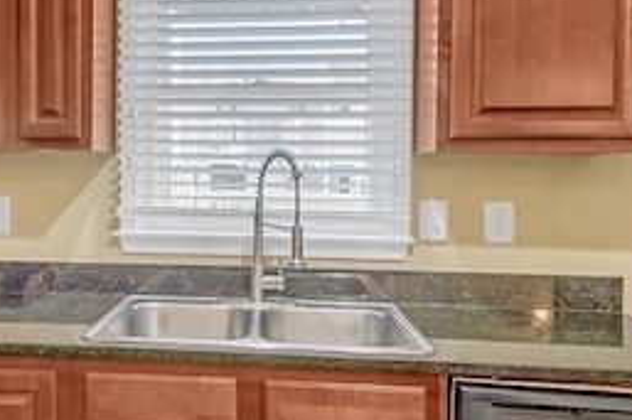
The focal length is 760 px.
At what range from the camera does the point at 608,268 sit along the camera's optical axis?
236 cm

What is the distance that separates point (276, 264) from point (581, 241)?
0.88m

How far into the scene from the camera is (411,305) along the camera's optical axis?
2327 mm

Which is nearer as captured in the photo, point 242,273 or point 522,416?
point 522,416

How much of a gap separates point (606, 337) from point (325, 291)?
2.46 feet

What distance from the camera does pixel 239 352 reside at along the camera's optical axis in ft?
5.71

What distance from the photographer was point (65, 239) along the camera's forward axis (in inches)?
92.9

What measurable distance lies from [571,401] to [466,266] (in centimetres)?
69

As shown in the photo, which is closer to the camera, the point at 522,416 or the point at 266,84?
the point at 522,416

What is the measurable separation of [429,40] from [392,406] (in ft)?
3.24

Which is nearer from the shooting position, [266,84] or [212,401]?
[212,401]

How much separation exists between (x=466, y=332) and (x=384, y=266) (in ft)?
1.29

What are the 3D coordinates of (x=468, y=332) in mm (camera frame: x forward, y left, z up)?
(2026, -371, -309)

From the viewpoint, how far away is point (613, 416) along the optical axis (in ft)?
5.67

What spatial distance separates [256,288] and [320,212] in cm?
32

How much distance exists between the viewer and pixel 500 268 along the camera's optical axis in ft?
7.76

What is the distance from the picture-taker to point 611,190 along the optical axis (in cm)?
236

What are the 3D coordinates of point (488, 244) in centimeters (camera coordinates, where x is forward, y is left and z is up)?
(237, -49, -10)

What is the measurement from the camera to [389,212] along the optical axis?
235 centimetres

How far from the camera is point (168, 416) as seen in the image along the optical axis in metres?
1.75

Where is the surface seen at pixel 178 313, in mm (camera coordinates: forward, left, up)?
(2257, 419, -309)
